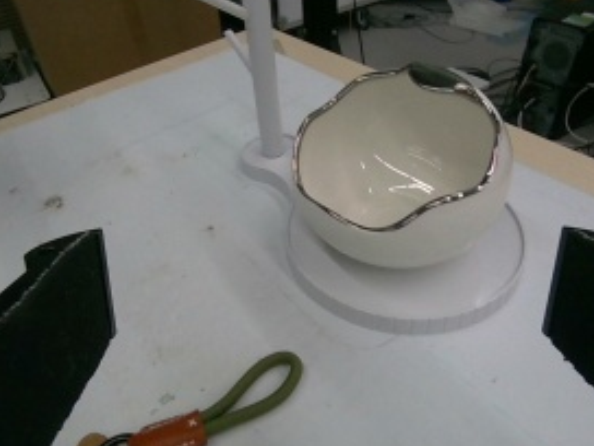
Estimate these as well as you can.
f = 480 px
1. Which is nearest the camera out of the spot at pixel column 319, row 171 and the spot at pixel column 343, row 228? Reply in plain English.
The spot at pixel column 343, row 228 is closer.
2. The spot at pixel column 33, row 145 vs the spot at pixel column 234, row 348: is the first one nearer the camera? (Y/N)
N
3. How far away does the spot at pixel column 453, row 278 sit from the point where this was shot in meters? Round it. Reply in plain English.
0.31 metres from the camera.
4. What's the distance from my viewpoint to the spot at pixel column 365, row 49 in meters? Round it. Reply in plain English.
2.21 metres.
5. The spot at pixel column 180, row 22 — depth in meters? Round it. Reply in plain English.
The depth is 1.94 metres.
